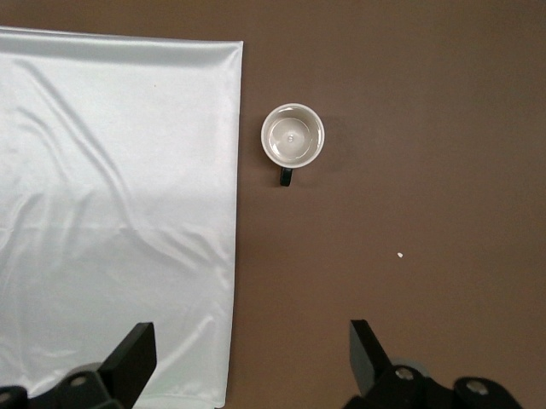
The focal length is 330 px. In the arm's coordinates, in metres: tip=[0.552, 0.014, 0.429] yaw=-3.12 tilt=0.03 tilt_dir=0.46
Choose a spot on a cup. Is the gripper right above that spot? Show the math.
Cup: at (293, 129)
Spot straight below the gripper: (273, 208)
Error right in the picture ≈ 0.035 m
Error up in the picture ≈ 0.136 m
Picture right, in the arm's axes = (cos(yaw), sin(yaw)) = (cos(-3.12), sin(-3.12)) = (-1.000, -0.022)
Picture up, in the arm's axes = (-sin(yaw), cos(yaw)) = (0.022, -1.000)
Move = error right × picture right + error up × picture up = 0.035 × (-1.000, -0.022) + 0.136 × (0.022, -1.000) = (-0.032, -0.137) m
Goal = tip + move = (0.552, 0.014) + (-0.032, -0.137) = (0.520, -0.123) m
Distance to move = √((-0.032)² + (-0.137)²) = 0.141 m
Lined up (within 0.02 m)? 0.141 ≥ 0.02, so no
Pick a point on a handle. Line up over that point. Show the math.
Handle: at (285, 170)
Spot straight below the gripper: (273, 208)
Error right in the picture ≈ 0.021 m
Error up in the picture ≈ 0.067 m
Picture right, in the arm's axes = (cos(yaw), sin(yaw)) = (cos(-3.12), sin(-3.12)) = (-1.000, -0.022)
Picture up, in the arm's axes = (-sin(yaw), cos(yaw)) = (0.022, -1.000)
Move = error right × picture right + error up × picture up = 0.021 × (-1.000, -0.022) + 0.067 × (0.022, -1.000) = (-0.020, -0.067) m
Goal = tip + move = (0.552, 0.014) + (-0.020, -0.067) = (0.532, -0.053) m
Distance to move = √((-0.020)² + (-0.067)²) = 0.070 m
Lined up to begin with (within 0.02 m)? 0.070 ≥ 0.02, so no
